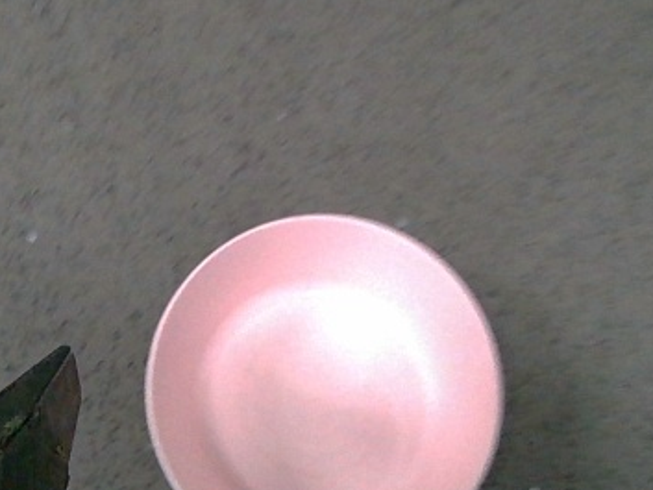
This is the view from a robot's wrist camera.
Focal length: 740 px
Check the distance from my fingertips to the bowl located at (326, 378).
20.1 cm
